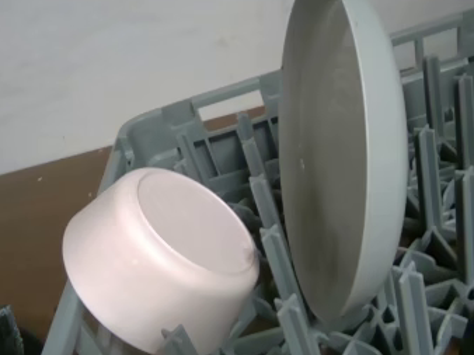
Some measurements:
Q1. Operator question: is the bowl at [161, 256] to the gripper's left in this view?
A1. Yes

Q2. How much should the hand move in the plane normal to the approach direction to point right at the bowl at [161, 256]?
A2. 3.6 cm to the left, 6.1 cm down

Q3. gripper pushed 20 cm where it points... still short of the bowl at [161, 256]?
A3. No

